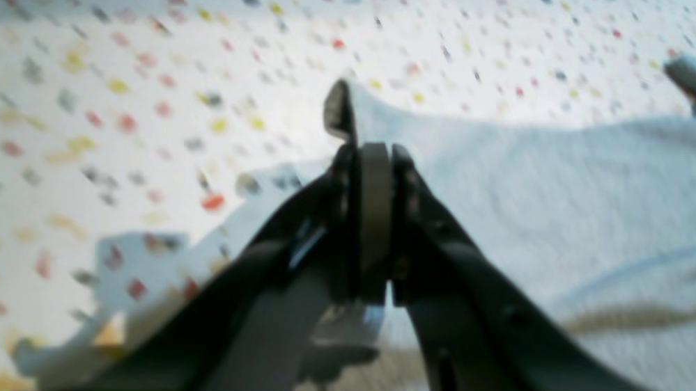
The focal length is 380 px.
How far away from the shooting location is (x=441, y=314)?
0.257ft

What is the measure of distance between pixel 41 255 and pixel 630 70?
1.637ft

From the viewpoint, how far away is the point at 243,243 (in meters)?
0.226

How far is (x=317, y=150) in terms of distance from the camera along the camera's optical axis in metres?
0.264

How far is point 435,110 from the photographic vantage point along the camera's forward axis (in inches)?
11.72

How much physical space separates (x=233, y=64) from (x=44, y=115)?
123 mm

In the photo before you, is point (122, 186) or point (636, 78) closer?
point (122, 186)

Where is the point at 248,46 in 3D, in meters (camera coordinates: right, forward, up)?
(-0.076, 0.299, 0.115)

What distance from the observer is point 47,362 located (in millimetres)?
187

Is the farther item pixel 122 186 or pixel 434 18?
pixel 434 18

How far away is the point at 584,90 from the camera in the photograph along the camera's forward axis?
33.8 cm

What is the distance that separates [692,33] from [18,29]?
0.650m

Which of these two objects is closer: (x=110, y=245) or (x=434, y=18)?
(x=110, y=245)

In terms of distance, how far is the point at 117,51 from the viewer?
0.278 m

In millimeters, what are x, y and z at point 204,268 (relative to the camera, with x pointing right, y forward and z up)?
(-80, 217, -41)

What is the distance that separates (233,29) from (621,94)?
13.90 inches

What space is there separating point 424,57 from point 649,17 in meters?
0.306

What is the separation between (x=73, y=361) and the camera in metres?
0.189

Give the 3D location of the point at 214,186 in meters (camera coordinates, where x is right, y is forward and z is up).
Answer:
(-0.082, 0.241, 0.006)

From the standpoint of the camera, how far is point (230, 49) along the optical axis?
295 millimetres

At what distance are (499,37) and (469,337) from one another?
35.9 cm
